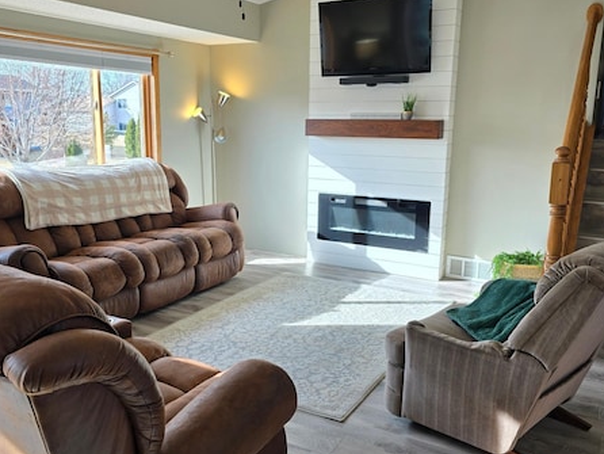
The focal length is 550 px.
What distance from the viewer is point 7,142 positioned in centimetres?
428

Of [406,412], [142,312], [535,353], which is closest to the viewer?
[535,353]

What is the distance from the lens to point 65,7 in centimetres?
386

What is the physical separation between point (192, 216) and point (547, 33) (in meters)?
3.29

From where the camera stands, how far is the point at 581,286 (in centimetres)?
200

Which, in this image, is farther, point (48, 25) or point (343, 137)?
point (343, 137)

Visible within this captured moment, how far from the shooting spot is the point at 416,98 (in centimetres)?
489

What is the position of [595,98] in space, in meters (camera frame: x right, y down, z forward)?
(2.29, -1.01, 4.47)

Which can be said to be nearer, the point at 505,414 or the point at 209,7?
the point at 505,414

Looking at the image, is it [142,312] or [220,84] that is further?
[220,84]

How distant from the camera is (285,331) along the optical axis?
3716 mm

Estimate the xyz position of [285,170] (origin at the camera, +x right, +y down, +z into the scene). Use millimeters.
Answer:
(-183, -596, 5814)

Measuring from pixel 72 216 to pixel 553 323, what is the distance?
3.32 meters

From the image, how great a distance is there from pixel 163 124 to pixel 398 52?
95.2 inches

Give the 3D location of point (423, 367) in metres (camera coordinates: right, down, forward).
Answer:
(0.52, 0.61, 2.40)

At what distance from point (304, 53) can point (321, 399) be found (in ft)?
12.2

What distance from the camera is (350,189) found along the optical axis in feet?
17.4

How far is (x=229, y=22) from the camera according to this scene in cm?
527

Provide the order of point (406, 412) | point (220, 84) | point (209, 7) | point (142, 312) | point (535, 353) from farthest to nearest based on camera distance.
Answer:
point (220, 84) → point (209, 7) → point (142, 312) → point (406, 412) → point (535, 353)

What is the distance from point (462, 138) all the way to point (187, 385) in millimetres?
3685

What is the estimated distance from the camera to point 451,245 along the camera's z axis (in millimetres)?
5088

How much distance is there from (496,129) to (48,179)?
361 centimetres

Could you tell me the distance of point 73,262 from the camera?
11.7ft
